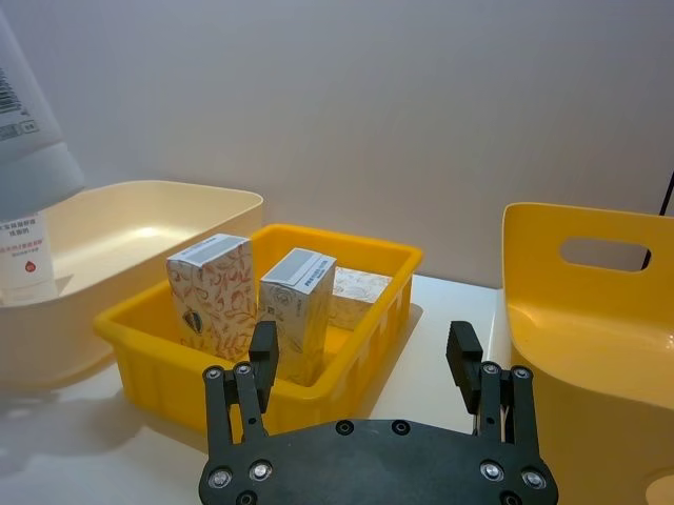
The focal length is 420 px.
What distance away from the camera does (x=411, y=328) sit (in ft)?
1.356

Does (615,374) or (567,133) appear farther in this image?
(567,133)

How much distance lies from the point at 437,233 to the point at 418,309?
0.107m

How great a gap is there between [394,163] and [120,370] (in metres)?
0.352

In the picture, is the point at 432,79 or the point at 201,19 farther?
the point at 201,19

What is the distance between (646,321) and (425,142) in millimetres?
289

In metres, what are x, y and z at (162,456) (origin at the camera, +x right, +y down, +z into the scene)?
(-0.115, 0.133, 0.267)

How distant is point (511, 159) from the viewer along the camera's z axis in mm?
441

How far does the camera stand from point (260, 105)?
529mm

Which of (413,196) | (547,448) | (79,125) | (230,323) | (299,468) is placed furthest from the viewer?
(79,125)

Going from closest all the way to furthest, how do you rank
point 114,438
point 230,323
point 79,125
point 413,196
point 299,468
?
1. point 299,468
2. point 114,438
3. point 230,323
4. point 413,196
5. point 79,125

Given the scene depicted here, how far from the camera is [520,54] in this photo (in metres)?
0.404

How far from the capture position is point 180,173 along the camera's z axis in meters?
0.622

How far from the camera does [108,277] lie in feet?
1.070

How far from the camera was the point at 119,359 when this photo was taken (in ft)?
0.942

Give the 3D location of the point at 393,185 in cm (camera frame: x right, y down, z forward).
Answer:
(6.6, -8.1, 50.0)

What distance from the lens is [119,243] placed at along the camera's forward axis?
1.939ft

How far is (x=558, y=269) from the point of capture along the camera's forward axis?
0.426 m

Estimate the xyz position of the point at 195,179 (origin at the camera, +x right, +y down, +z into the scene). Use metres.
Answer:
(-0.214, -0.109, 0.615)

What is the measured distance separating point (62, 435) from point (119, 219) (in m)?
0.391

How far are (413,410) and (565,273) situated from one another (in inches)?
9.06

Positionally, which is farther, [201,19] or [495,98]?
[201,19]

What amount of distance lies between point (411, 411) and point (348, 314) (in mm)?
110
